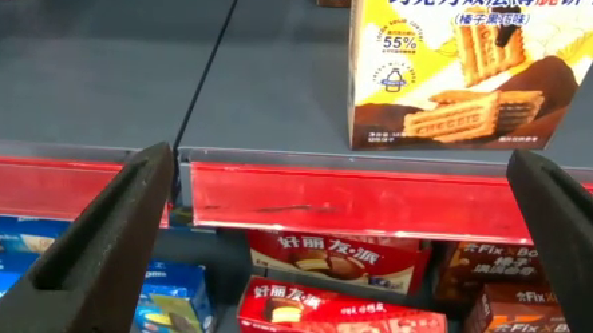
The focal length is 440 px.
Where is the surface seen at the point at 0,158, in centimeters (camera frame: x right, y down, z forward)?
(-17.5, -0.5, 26.4)

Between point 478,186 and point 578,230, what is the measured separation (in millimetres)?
166

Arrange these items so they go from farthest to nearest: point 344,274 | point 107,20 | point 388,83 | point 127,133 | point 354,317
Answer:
1. point 344,274
2. point 354,317
3. point 107,20
4. point 127,133
5. point 388,83

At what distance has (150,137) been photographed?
274 millimetres

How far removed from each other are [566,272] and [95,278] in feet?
0.305

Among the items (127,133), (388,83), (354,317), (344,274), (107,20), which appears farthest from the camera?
(344,274)

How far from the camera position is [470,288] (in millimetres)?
576

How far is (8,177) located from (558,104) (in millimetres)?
313

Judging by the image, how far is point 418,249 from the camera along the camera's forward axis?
0.567 m

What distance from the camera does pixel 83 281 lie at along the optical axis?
76mm

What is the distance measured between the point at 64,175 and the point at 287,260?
425 mm

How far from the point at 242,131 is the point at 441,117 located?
119mm

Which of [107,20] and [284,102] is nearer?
[284,102]

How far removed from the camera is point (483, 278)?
1.839ft

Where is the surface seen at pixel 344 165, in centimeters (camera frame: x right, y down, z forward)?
(2.8, -0.1, 25.5)

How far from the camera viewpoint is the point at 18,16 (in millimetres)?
382

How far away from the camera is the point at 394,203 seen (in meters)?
0.250

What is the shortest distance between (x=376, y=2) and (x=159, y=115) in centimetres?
16.4

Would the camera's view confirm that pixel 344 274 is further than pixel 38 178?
Yes

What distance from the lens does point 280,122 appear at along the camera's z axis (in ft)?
0.918

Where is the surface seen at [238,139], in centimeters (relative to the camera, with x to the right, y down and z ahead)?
(-3.5, -1.6, 26.9)

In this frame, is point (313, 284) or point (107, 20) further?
point (313, 284)

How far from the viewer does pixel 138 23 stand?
0.369m
